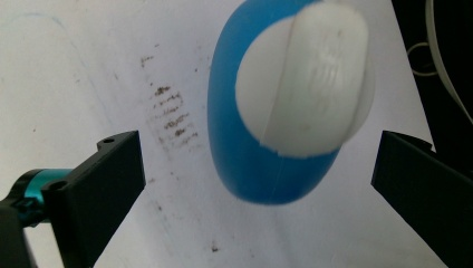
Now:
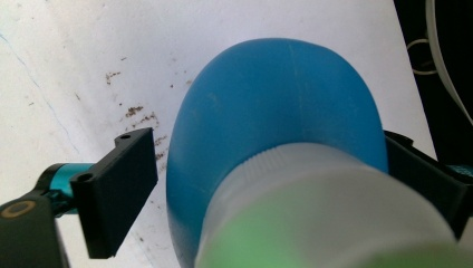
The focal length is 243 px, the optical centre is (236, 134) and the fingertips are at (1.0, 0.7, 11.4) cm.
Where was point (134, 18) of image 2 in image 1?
[168, 11]
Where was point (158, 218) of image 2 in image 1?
[177, 189]
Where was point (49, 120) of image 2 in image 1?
[91, 95]
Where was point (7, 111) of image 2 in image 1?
[57, 86]
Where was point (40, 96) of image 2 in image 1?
[86, 75]
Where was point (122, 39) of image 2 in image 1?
[157, 29]
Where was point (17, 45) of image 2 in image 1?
[72, 31]
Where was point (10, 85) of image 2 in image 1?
[63, 65]
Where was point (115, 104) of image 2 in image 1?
[147, 84]
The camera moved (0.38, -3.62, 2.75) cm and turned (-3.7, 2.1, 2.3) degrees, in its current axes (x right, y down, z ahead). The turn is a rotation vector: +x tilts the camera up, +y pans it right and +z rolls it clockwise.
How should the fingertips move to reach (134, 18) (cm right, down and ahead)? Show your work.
Same point in image 1: (168, 11)
Lens distortion: small
Corrected for the turn = (168, 11) rotated by (3.7, -2.1, -2.3) degrees = (150, -8)
Shift in y = -8 - 18 = -26 px
Pixels from centre = -8 - 134 = -142 px
Depth = (focal length × move down - pixels from centre × move ahead) / shift = (243 × (-3.62) - (-142) × 2.75) / (-26) = (-879.66 - (-390.5)) / (-26) = -489.16 / (-26) = 18.8 cm
Right of the camera = (x - centre x) × depth / focal length = (134 - 236) × 18.8 / 243 = -7.9 cm
Down from the camera = (y - centre y) × depth / focal length = (18 - 134) × 18.8 / 243 = -9.0 cm
From the fingertips = (right, down, depth) - fingertips = (-7.9, -9.0, 18.8) - (1.0, 0.7, 11.4) = (-8.9, -9.7, 7.4) cm
Between the fingers? no
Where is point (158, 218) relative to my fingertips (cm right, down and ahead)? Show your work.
Same point in image 1: (177, 189)
Lens distortion: small
Corrected for the turn = (177, 189) rotated by (3.7, -2.1, -2.3) degrees = (170, 176)
Shift in y = 176 - 218 = -42 px
Pixels from centre = 176 - 134 = 42 px
Depth = (focal length × move down - pixels from centre × move ahead) / shift = (243 × (-3.62) - 42 × 2.75) / (-42) = (-879.66 - 115.5) / (-42) = -995.16 / (-42) = 23.7 cm
Right of the camera = (x - centre x) × depth / focal length = (158 - 236) × 23.7 / 243 = -7.6 cm
Down from the camera = (y - centre y) × depth / focal length = (218 - 134) × 23.7 / 243 = 8.2 cm
From the fingertips = (right, down, depth) - fingertips = (-7.6, 8.2, 23.7) - (1.0, 0.7, 11.4) = (-8.6, 7.5, 12.3) cm
Between the fingers? no
